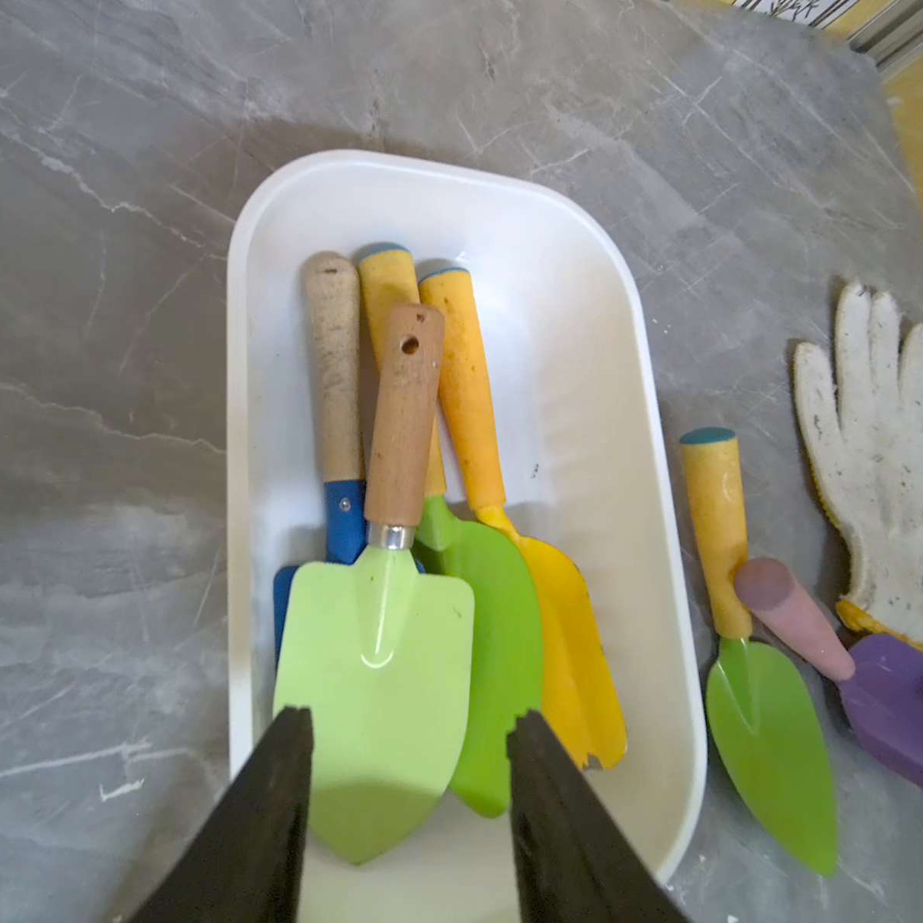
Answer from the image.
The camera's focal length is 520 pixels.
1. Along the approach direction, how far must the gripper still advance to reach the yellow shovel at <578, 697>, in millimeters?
Approx. 78 millimeters.
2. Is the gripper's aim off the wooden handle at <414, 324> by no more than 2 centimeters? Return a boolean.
False
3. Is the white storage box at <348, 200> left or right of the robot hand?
Left.
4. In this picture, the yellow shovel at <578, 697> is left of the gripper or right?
Right.
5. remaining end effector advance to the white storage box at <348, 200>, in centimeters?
Approx. 15.2 centimeters.
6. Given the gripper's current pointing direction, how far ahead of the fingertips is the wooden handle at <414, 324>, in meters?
Approx. 0.130 meters.
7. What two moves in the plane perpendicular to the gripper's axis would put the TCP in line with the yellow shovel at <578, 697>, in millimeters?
71 millimeters to the right, 87 millimeters down.
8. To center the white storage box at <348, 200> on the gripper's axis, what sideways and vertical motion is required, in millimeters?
19 millimeters to the left, 78 millimeters up.
